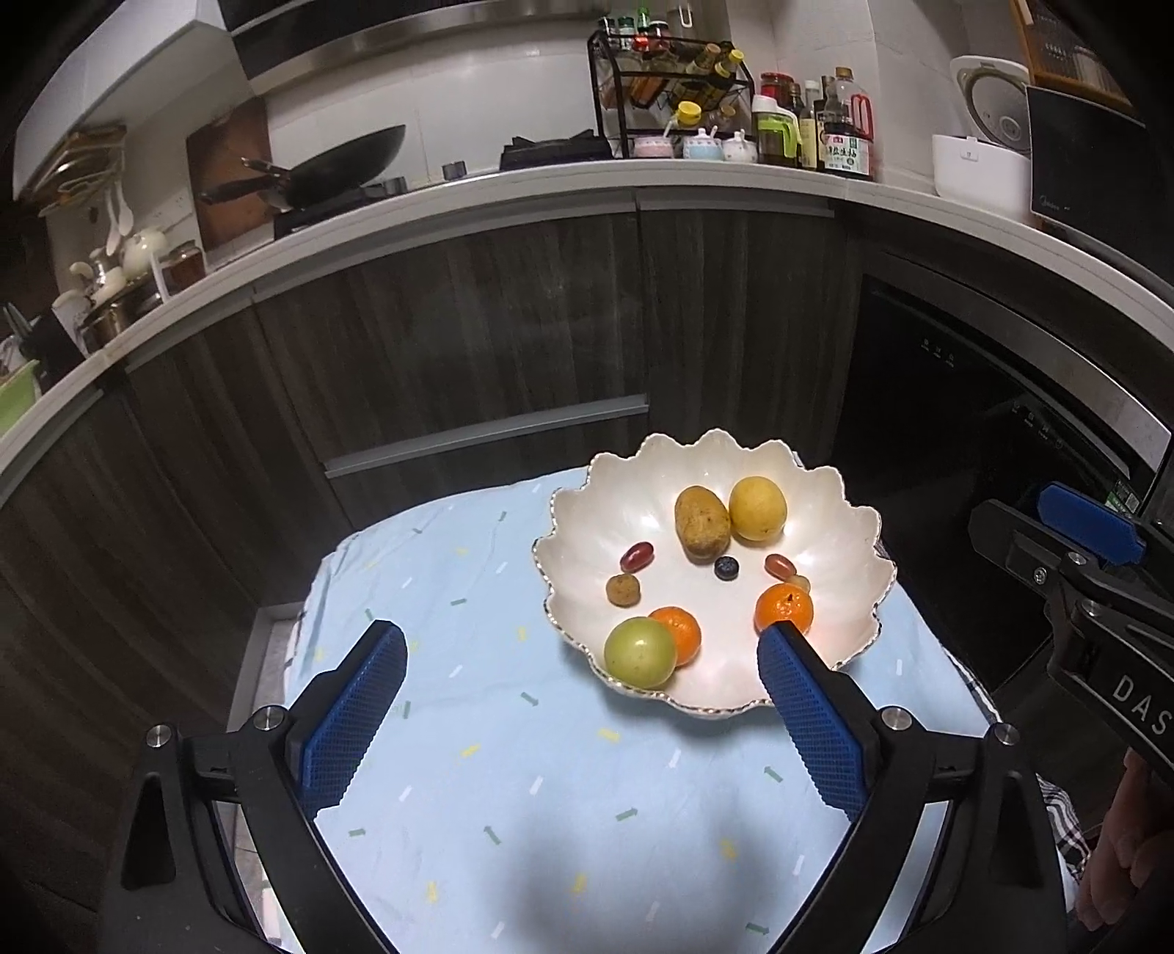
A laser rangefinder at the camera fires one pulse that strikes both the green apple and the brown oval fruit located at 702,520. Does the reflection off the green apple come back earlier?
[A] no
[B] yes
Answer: B
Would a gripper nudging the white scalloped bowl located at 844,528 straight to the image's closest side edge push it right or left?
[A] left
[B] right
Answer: B
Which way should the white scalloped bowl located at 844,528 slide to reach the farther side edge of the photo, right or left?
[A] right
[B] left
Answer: B
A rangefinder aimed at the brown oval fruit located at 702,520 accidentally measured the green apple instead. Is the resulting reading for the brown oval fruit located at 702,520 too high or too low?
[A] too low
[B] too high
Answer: A
